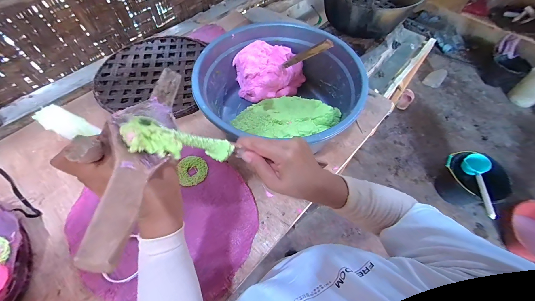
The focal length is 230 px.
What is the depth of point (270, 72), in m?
0.626
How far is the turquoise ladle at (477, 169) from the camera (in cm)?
127.8
